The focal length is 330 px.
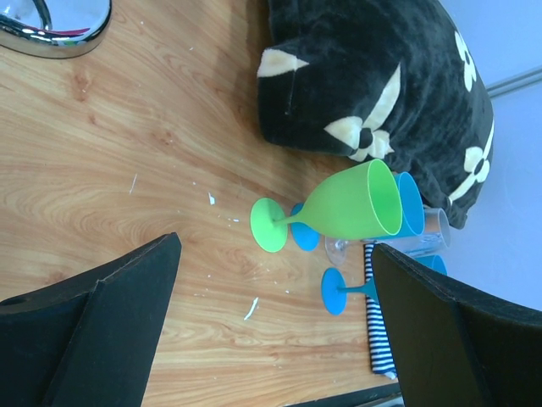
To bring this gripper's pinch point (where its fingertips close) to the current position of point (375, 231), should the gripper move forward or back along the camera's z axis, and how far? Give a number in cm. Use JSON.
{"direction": "forward", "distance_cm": 18.5}

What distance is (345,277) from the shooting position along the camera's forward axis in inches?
22.72

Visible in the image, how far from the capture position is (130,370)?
0.103 m

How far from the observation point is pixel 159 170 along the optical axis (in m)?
0.338

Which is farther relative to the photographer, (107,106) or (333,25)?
(333,25)

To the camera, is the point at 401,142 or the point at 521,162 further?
the point at 521,162

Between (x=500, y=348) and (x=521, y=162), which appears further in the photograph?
(x=521, y=162)

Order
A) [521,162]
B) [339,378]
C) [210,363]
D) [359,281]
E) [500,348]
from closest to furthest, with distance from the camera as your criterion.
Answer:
[500,348], [210,363], [339,378], [359,281], [521,162]

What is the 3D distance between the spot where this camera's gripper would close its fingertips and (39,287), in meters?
0.200

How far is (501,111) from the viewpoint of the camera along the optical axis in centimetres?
85.2

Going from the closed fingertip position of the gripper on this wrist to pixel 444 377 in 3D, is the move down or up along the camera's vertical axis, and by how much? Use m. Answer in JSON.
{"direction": "down", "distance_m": 0.026}

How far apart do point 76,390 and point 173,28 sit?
414 millimetres

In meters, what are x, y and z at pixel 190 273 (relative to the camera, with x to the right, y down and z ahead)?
(-0.088, 0.069, 0.341)

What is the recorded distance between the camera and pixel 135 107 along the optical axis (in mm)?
332

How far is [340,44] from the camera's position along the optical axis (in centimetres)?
39.9

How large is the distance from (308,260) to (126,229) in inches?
11.13

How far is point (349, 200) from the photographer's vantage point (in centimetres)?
33.2

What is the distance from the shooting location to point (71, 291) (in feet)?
0.273

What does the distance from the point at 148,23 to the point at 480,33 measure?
720 millimetres

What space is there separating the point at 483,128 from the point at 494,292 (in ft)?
1.285

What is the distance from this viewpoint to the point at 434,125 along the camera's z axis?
0.505 metres

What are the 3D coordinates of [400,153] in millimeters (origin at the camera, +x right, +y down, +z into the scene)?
(193, -83, 513)

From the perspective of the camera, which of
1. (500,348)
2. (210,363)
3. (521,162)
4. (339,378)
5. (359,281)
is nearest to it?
(500,348)

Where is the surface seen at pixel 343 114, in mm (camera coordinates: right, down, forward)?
(81, -110, 397)

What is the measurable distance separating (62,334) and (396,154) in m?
0.510

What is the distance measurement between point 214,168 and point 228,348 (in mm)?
204

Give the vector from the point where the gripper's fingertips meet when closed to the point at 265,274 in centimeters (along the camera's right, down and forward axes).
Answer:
(-1.3, 6.8, 27.6)
